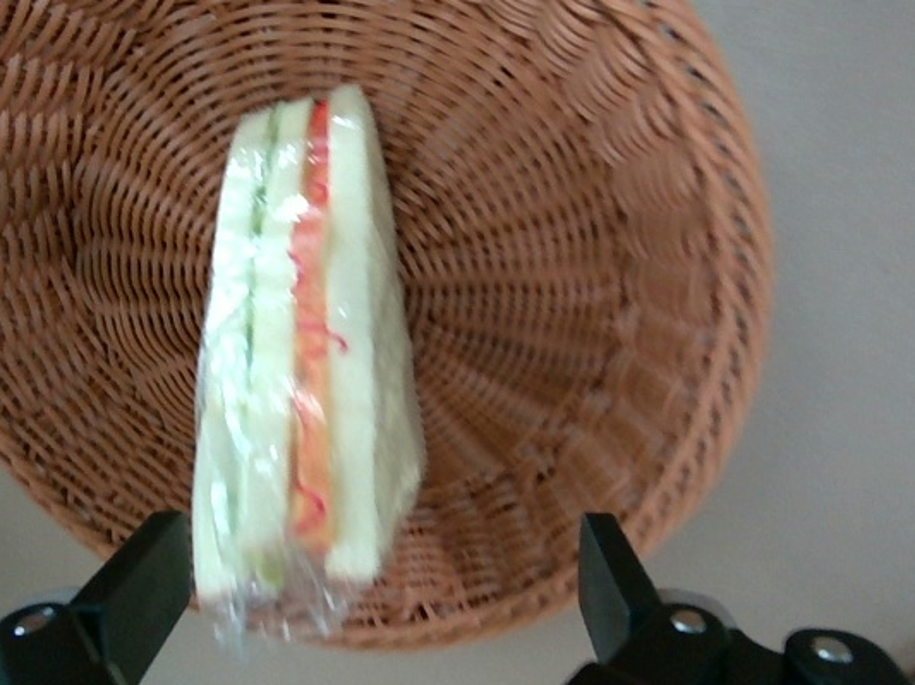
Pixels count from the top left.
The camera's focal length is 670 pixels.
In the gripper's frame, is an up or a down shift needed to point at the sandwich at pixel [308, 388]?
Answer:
The gripper should go up.
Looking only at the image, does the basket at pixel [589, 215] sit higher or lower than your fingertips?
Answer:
In the image, the basket at pixel [589, 215] appears higher than the fingertips.
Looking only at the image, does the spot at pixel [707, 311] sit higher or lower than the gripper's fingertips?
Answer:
In the image, the spot at pixel [707, 311] appears higher than the gripper's fingertips.
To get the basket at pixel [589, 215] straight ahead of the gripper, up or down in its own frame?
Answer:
It's up.
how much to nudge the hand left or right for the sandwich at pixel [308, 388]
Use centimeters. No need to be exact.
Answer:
Around 2 centimeters left.
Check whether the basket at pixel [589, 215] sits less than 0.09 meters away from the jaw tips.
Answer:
no
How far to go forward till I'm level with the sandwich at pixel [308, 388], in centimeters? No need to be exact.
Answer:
2 centimeters more.
